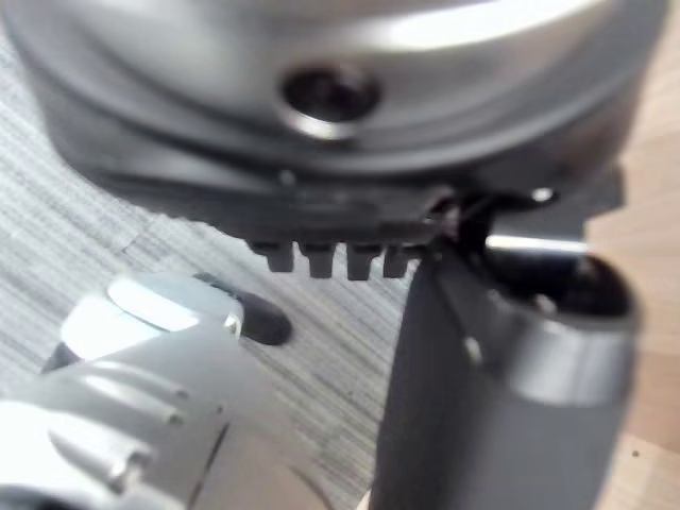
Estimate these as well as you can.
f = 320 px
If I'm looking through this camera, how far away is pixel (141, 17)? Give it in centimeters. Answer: The depth is 3.6 cm.
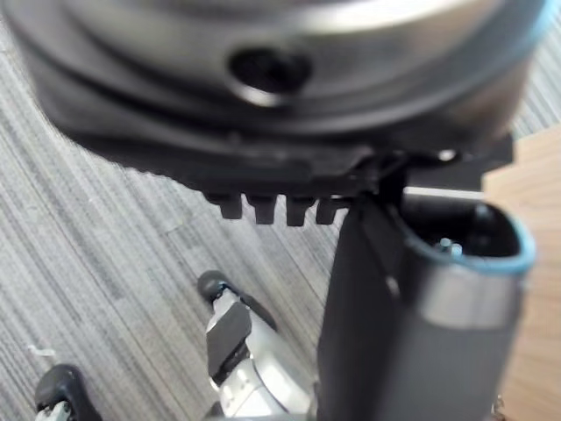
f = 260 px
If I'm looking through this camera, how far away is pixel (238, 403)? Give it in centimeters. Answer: The depth is 23.7 cm.
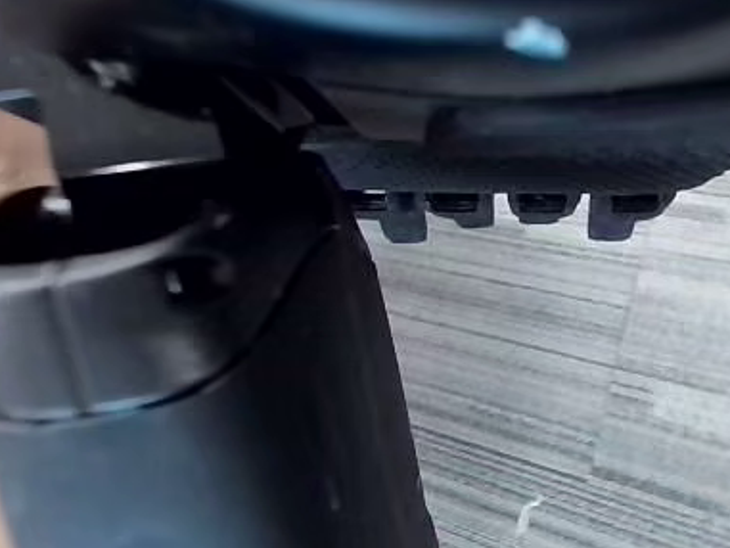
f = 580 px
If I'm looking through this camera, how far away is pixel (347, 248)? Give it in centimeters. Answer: The depth is 6.4 cm.
